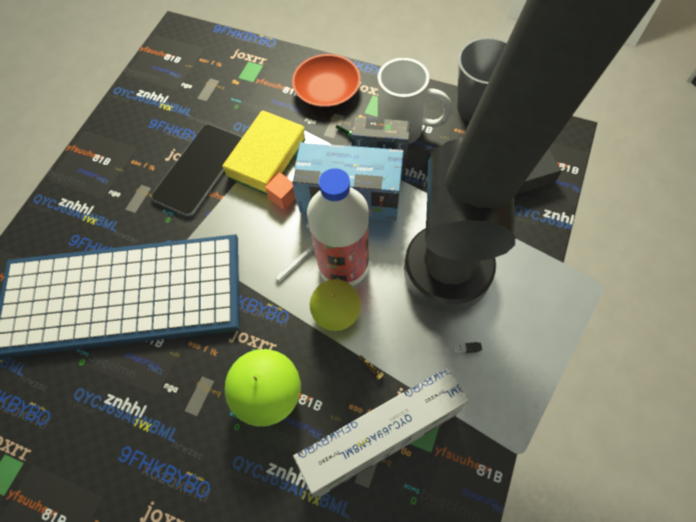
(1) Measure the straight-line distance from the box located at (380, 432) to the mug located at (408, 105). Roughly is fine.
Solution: 41 centimeters
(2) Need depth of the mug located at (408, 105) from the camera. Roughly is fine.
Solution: 68 centimeters
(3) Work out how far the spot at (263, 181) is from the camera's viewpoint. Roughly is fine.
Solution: 71 centimeters
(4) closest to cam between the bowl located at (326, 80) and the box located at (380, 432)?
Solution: the box
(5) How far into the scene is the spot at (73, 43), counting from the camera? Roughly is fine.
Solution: 206 centimeters
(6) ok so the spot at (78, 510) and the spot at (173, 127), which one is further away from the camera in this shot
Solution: the spot at (173, 127)
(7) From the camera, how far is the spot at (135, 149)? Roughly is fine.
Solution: 77 centimeters
